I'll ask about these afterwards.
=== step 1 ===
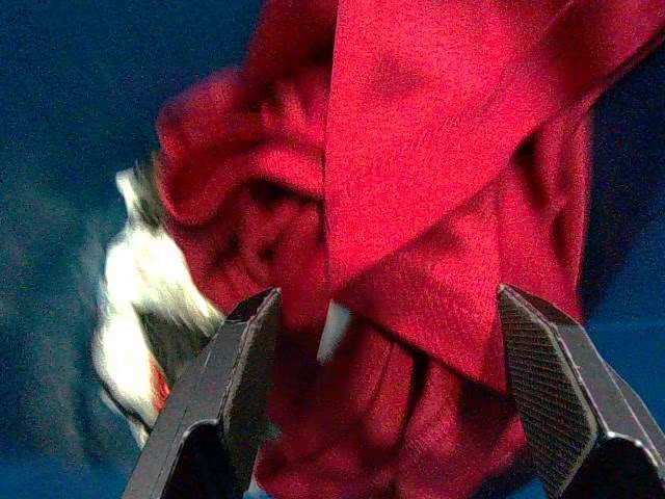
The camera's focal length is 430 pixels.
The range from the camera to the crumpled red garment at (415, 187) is 102 millimeters.
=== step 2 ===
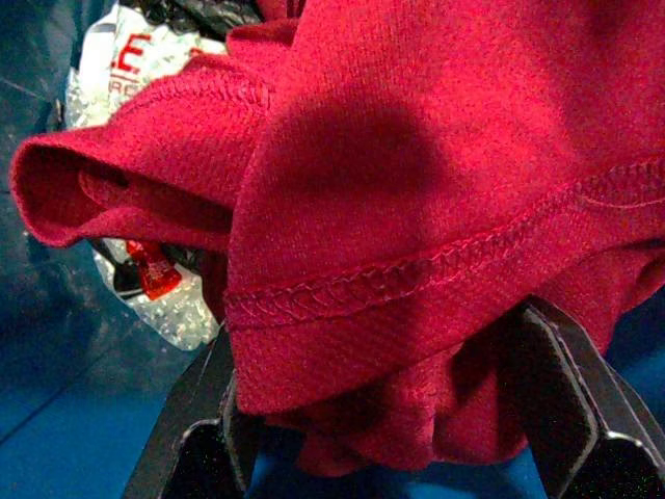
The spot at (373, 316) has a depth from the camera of 73 millimeters.
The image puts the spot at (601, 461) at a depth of 68 millimeters.
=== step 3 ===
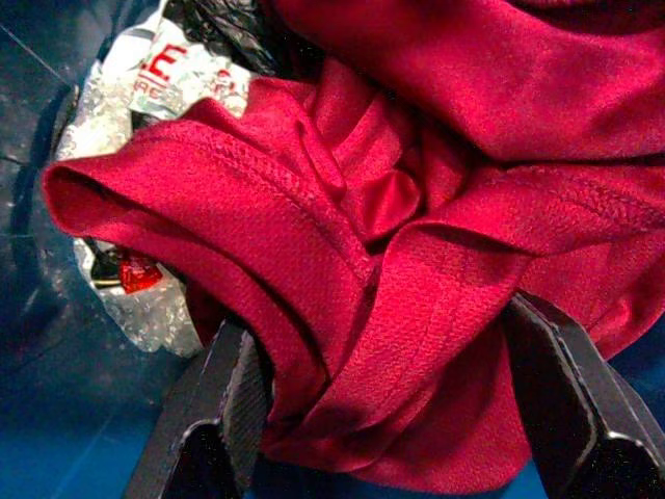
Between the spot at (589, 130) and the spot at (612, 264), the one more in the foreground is the spot at (589, 130).
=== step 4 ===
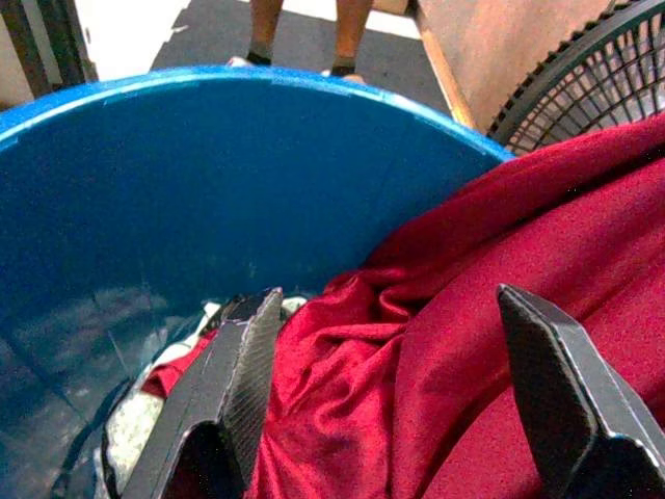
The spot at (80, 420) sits 258 millimeters from the camera.
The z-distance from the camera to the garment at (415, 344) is 213 millimeters.
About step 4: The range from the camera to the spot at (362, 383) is 232 millimeters.
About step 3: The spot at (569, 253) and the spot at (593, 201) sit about 20 millimeters from each other.
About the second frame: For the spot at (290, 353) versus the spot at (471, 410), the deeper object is the spot at (471, 410).
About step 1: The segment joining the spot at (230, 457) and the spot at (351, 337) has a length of 62 millimeters.
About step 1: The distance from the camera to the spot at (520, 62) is 110 millimeters.
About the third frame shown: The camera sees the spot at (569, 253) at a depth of 110 millimeters.
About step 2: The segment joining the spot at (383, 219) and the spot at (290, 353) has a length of 28 millimeters.
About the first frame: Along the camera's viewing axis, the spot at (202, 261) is 132 millimeters out.
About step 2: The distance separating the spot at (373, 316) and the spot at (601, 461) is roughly 43 millimeters.
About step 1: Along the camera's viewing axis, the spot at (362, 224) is 101 millimeters out.
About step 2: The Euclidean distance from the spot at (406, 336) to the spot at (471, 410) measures 43 millimeters.
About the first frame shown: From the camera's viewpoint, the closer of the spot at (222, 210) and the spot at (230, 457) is the spot at (230, 457).
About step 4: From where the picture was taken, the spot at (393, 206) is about 285 millimeters away.
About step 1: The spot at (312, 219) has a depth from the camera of 132 millimeters.
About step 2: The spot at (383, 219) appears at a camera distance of 75 millimeters.
